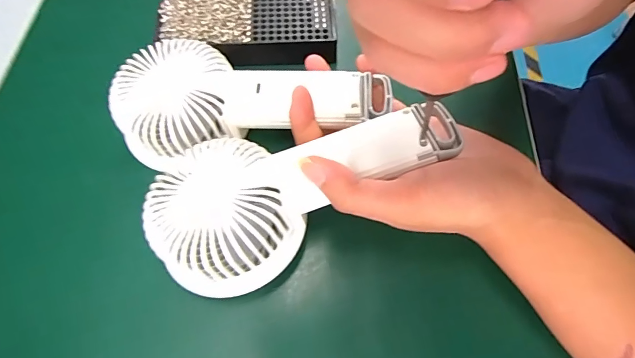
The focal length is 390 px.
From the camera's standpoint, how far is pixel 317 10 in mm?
317

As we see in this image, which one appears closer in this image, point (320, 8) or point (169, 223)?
point (169, 223)

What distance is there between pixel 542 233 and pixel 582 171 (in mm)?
127

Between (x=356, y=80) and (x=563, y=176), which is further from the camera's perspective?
(x=563, y=176)

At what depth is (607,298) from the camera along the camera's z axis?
19.1 centimetres

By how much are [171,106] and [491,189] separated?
19.7 centimetres

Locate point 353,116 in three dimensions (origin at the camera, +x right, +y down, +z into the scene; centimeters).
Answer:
(2.3, -3.9, 24.7)

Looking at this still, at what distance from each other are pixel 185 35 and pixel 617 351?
0.327 meters

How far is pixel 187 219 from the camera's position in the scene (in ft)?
0.678

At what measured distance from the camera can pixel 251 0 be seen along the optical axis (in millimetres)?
319

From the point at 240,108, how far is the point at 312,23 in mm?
110

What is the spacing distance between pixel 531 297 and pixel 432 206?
79 millimetres

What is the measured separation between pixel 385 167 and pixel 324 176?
0.036 meters

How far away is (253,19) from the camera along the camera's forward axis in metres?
0.311

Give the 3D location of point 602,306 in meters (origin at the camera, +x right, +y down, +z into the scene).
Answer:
(0.139, 0.062, 0.190)

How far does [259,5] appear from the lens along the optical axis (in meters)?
0.319

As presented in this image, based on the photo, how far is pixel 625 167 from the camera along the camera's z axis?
0.275 m

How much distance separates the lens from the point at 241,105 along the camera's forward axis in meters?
0.248

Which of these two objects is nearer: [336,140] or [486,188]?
[486,188]

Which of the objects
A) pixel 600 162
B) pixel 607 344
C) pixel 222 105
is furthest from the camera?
pixel 600 162

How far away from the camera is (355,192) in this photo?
19.6 centimetres

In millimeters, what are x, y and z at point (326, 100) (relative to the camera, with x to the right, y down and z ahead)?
(6, -50, 249)

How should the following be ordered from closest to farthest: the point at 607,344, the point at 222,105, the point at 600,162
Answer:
the point at 607,344 → the point at 222,105 → the point at 600,162
